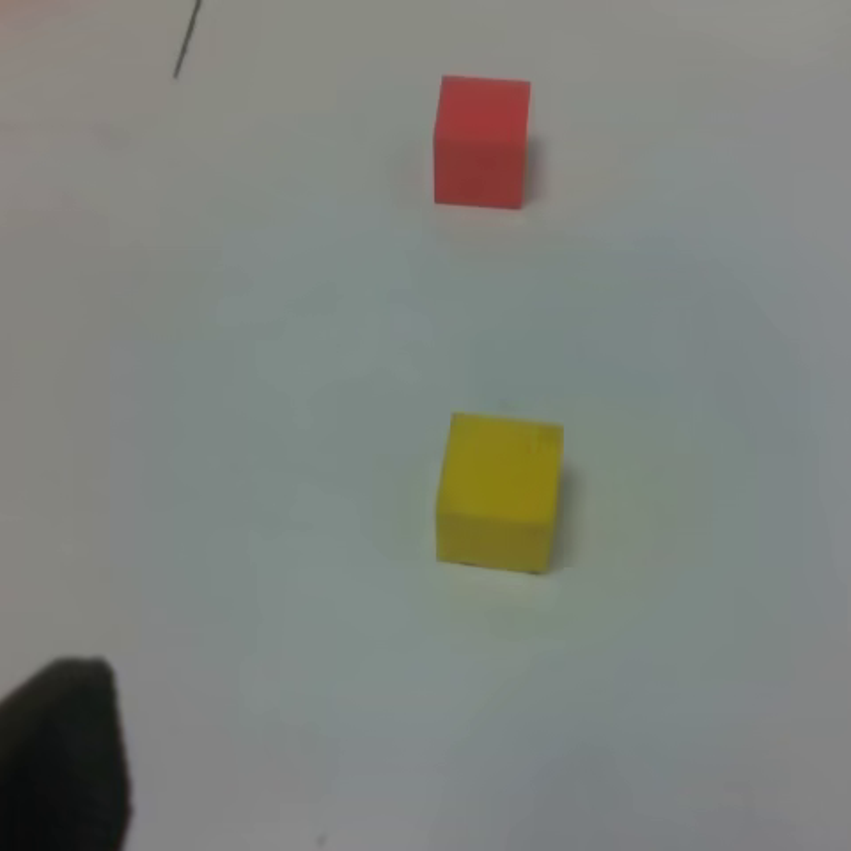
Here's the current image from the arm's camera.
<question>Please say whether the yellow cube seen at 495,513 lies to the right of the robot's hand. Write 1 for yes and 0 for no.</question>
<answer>1</answer>
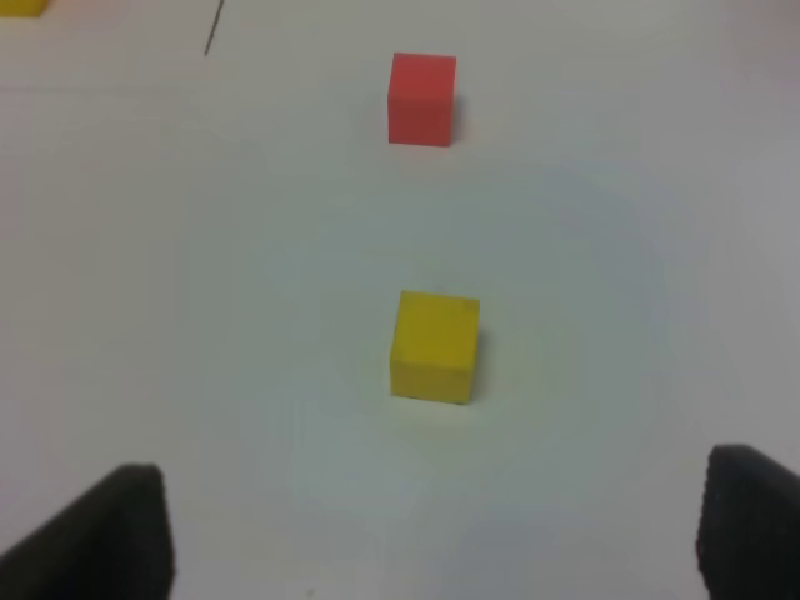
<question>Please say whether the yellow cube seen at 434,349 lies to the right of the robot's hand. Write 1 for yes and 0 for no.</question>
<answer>1</answer>
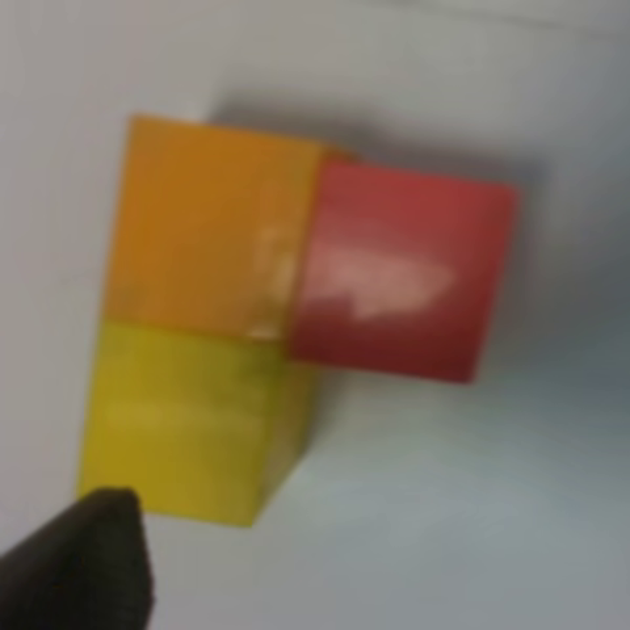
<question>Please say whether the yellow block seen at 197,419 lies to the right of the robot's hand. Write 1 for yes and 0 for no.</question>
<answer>0</answer>
